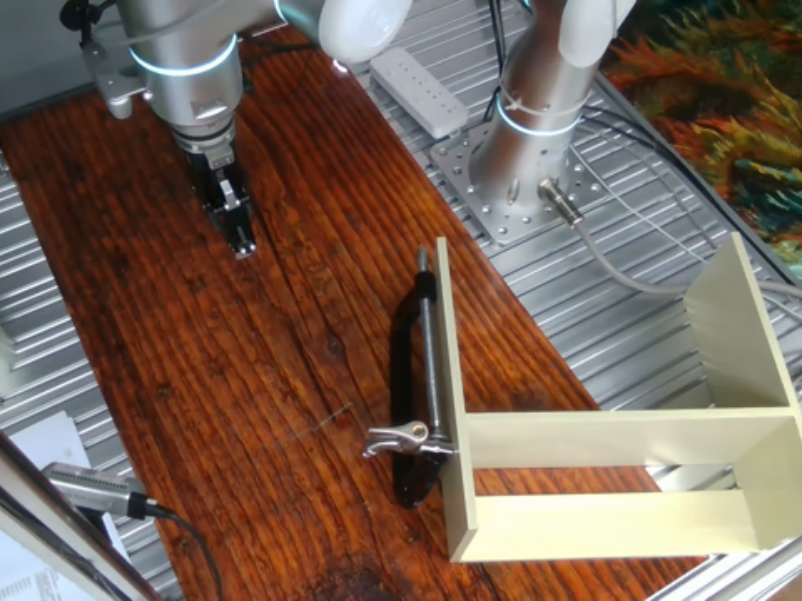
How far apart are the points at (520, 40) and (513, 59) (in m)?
0.027
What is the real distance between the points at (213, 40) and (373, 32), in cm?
14.6
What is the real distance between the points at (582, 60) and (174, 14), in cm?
56.6
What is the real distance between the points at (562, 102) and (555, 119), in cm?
3.2
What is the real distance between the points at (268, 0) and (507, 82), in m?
0.497
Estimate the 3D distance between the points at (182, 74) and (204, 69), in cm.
2.1
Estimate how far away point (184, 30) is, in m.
0.668
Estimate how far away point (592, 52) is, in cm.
98.9
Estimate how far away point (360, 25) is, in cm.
65.0
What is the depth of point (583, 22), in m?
0.920
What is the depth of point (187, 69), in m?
0.706
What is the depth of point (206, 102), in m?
0.748
